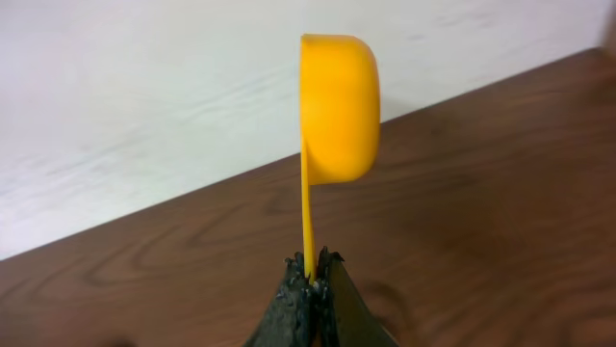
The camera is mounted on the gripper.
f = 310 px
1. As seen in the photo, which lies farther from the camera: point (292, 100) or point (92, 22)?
point (292, 100)
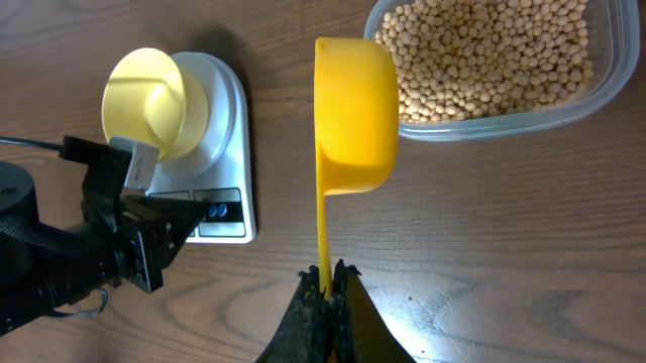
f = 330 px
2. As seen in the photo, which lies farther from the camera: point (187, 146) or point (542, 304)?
point (187, 146)
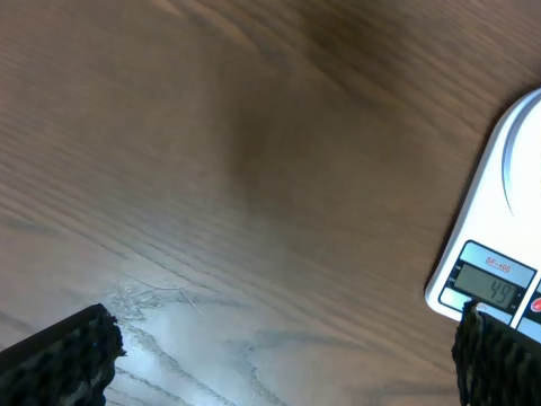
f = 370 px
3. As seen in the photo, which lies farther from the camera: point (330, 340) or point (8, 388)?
point (330, 340)
